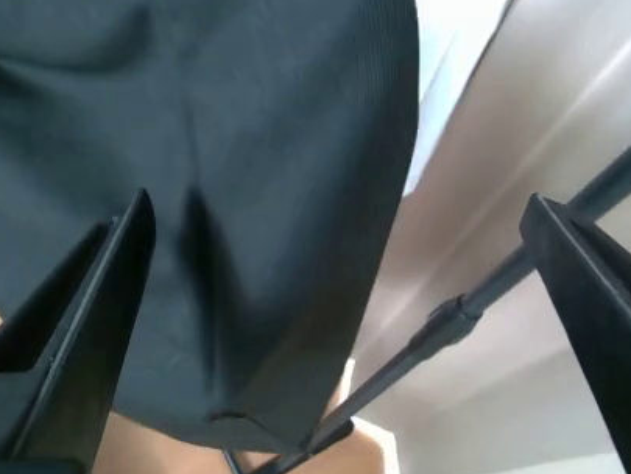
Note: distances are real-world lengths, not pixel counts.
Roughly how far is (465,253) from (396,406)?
0.537 metres

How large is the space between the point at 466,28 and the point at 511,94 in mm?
105

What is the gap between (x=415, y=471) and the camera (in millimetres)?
1206

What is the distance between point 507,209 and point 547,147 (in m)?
0.112

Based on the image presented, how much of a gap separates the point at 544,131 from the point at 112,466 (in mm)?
989

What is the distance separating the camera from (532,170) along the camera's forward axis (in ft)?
2.002

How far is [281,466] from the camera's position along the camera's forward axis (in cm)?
109.1

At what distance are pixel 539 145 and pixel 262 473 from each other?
0.861 metres

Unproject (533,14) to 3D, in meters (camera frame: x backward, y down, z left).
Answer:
(-0.535, -0.237, -0.232)

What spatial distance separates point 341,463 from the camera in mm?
1172

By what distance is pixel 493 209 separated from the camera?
2.253ft

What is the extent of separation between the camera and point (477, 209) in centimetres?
71.4

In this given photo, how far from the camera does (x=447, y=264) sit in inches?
32.53

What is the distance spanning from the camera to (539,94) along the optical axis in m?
0.566

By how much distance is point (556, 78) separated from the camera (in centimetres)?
54.0

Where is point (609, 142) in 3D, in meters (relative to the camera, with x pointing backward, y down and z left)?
(-0.516, -0.097, -0.302)

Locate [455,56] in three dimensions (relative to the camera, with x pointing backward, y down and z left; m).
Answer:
(-0.563, -0.202, -0.157)
